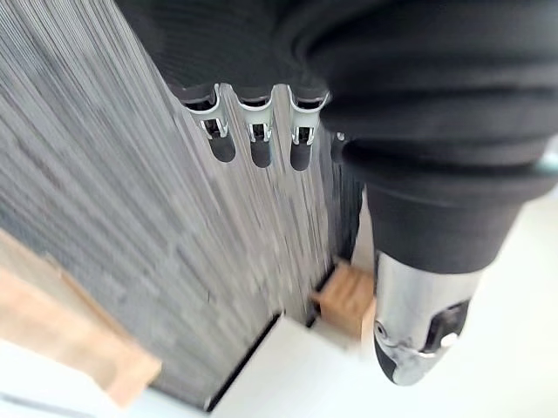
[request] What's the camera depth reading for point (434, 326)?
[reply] Approximately 8.7 cm.
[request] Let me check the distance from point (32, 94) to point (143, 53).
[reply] Just about 24.8 cm.
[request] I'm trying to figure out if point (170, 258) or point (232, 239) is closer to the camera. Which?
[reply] Point (170, 258).
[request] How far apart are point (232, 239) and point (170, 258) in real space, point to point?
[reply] Best guess: 27.1 cm.
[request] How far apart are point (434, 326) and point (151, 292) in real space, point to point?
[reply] It comes to 96.3 cm.
